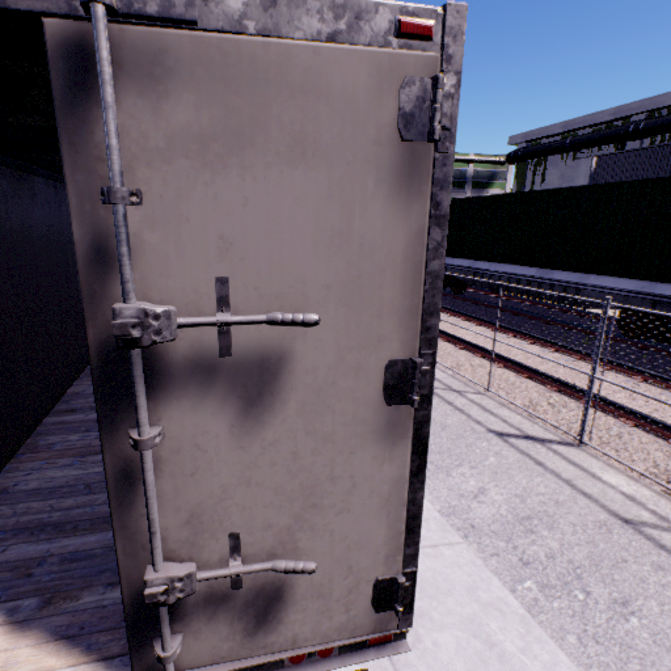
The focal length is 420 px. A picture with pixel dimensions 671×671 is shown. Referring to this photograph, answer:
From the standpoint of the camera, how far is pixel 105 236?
136cm

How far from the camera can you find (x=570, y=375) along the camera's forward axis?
9.06 metres

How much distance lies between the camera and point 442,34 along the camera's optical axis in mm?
1507

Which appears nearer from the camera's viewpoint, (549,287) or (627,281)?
(627,281)

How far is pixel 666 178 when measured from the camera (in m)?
10.2

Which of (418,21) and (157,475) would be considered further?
(157,475)

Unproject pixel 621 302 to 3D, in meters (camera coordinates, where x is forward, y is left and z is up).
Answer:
(11.31, -7.28, 0.84)

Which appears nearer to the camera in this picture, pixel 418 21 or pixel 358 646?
pixel 418 21

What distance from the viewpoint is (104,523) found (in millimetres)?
2775

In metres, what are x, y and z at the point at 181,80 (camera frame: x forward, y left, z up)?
(1.32, 0.50, 0.81)

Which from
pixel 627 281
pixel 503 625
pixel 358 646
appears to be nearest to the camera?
pixel 358 646

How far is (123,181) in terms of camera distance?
1340mm

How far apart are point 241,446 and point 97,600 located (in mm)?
1459

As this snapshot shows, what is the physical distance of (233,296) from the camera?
1528mm

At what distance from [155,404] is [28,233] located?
12.4ft

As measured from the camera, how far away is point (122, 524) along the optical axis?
5.34ft

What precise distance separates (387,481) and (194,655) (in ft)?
3.94

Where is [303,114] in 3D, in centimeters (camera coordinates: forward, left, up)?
(144, 12, 76)

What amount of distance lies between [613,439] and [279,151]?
22.7ft

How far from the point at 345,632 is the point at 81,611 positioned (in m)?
1.40

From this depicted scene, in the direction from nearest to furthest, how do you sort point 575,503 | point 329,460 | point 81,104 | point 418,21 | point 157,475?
point 81,104
point 418,21
point 157,475
point 329,460
point 575,503

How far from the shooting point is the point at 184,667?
73.9 inches

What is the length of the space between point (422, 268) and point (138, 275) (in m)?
1.07
